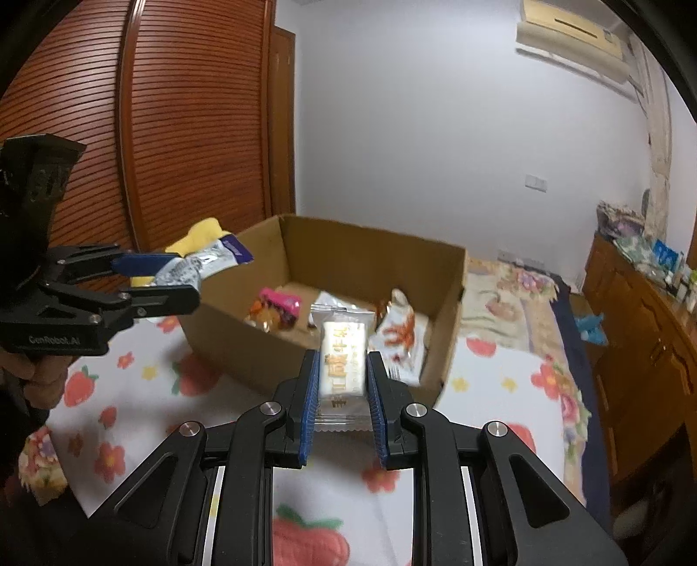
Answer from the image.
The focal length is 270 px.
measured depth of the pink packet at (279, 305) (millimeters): 371
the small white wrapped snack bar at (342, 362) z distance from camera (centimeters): 11.2
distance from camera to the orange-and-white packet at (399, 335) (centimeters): 30.1
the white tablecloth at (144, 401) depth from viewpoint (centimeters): 24.9
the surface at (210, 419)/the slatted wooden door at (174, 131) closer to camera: surface at (210, 419)
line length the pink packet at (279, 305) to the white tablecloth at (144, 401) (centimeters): 23.5
